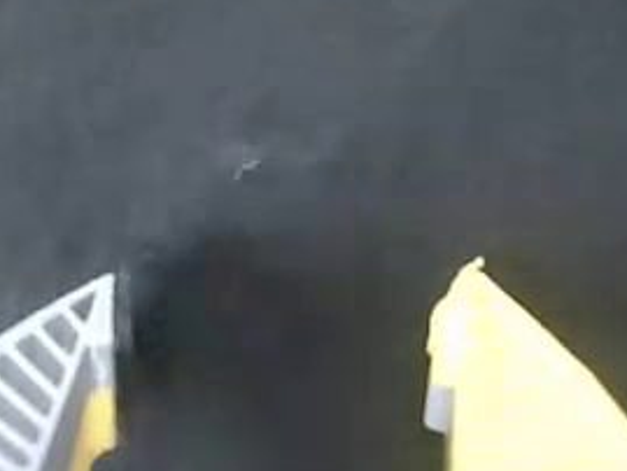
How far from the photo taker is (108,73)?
0.130 metres

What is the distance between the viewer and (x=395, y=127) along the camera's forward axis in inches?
5.22

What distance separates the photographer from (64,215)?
0.437 ft

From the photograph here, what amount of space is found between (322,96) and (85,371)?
0.045 metres

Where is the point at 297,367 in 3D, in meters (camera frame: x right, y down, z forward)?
(-0.002, 0.017, 0.139)

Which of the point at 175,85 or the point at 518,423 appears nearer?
the point at 518,423

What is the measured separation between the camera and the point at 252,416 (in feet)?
0.459

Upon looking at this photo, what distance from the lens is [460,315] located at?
0.394 ft

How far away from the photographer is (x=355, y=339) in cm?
13.8

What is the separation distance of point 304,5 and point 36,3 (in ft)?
0.110

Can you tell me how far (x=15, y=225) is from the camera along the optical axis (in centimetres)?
13.3

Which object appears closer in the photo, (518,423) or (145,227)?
(518,423)

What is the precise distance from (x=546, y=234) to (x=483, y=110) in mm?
17

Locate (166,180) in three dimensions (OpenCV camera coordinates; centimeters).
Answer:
(-1.8, -0.7, 13.3)

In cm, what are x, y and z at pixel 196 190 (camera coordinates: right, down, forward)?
(-1.5, -0.6, 13.3)

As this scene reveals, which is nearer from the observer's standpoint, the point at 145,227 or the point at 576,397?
the point at 576,397

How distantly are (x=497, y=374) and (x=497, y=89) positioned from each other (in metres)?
0.038

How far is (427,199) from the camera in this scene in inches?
5.30

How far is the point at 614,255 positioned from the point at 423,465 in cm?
3.6

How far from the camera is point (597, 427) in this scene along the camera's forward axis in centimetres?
10.4

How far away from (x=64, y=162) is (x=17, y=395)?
3.7 centimetres
